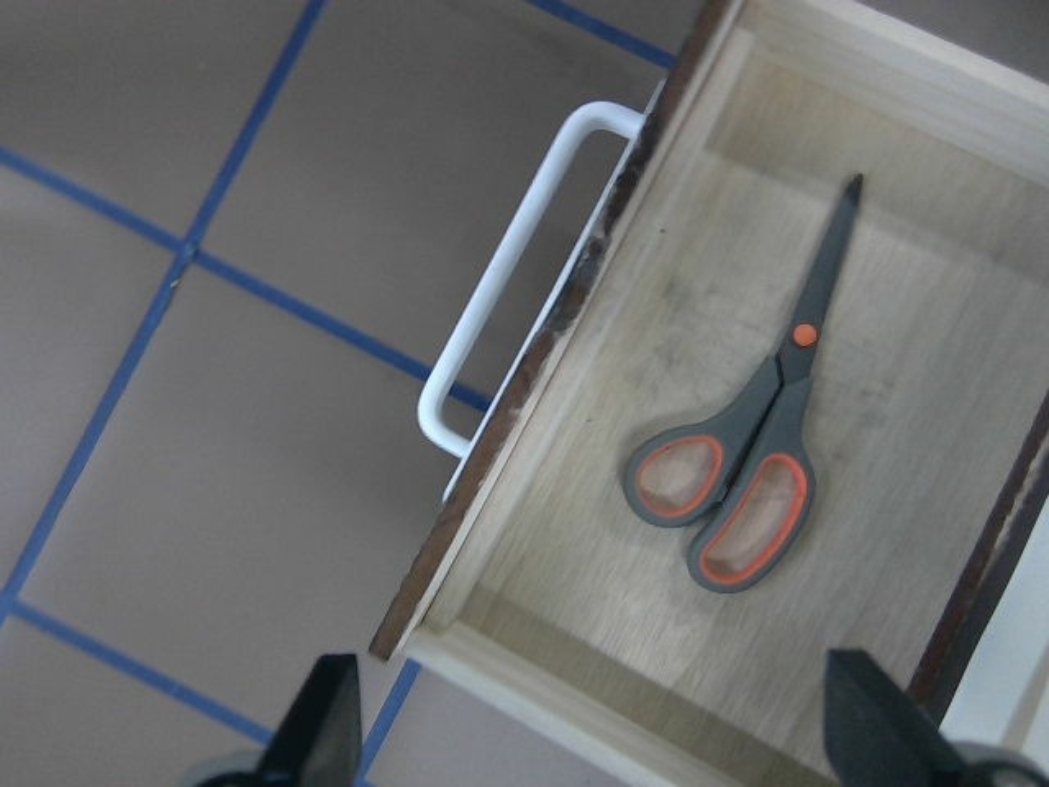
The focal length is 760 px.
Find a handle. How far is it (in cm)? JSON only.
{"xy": [759, 520], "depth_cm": 33.9}
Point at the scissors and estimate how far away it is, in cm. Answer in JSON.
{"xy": [738, 463], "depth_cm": 34.0}
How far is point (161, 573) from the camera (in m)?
0.464
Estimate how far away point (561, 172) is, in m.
0.331
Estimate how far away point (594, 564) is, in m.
0.347
